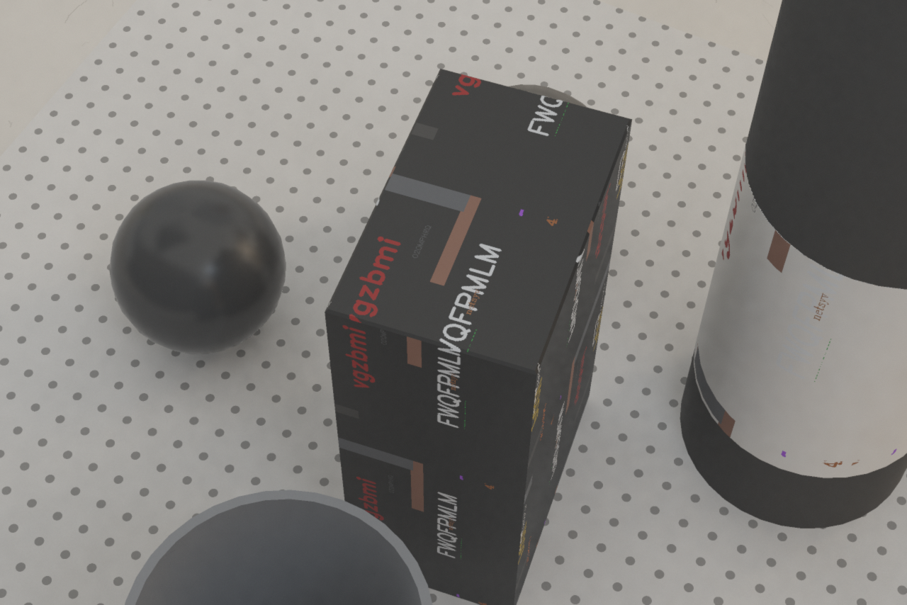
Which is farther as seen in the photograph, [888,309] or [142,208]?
[142,208]

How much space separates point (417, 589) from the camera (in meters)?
0.446

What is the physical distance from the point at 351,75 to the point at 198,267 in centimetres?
16.7

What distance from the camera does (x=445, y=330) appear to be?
43.2cm

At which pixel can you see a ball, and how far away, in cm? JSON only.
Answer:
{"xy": [198, 266], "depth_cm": 57.1}

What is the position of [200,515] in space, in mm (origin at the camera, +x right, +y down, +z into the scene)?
(-73, 62, 457)

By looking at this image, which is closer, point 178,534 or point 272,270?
point 178,534

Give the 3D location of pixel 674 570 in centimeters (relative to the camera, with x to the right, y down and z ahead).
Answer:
(8.0, 9.7, 57.1)

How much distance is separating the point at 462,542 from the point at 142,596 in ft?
0.397

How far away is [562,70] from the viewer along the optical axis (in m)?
0.708

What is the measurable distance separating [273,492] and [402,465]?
50mm

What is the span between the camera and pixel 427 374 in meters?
0.445

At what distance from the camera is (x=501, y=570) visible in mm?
533

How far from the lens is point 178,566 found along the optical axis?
0.463m

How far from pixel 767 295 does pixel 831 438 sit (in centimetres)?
6.8

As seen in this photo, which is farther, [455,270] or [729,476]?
[729,476]

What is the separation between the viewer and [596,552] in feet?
1.886

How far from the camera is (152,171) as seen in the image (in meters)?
0.673
